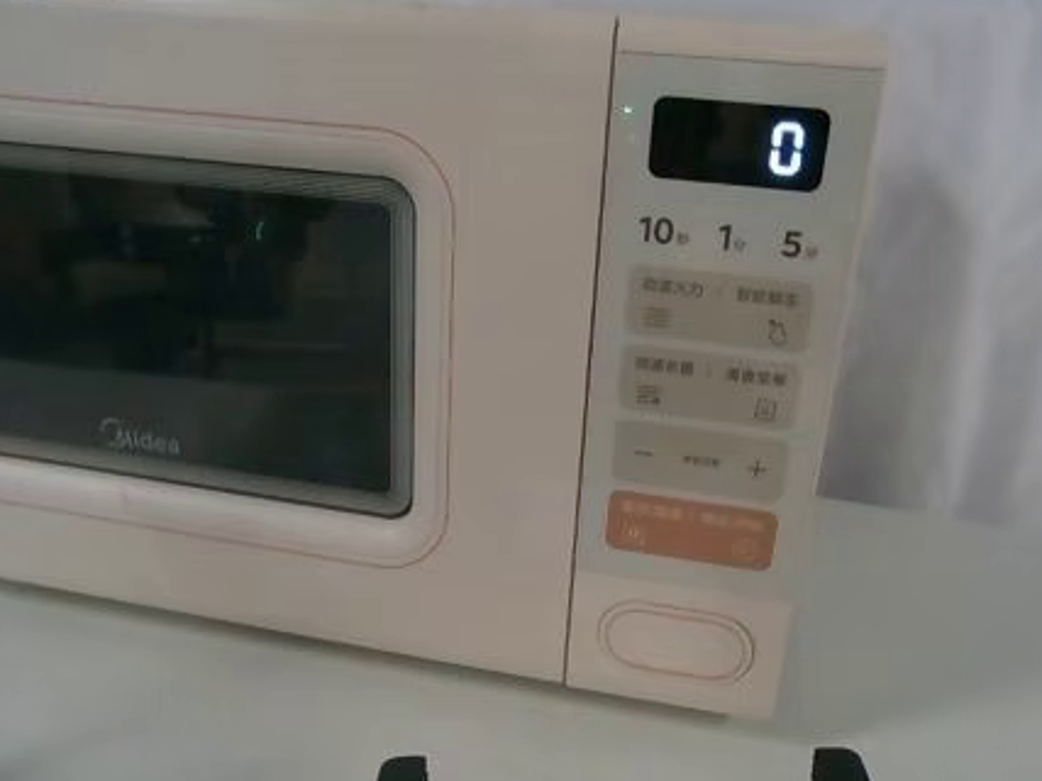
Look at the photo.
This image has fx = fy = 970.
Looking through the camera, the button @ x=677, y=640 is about 36cm away.
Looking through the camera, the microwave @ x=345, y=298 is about 34cm away.
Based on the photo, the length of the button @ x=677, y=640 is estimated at 6cm.
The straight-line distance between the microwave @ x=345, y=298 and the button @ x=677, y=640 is 17cm.
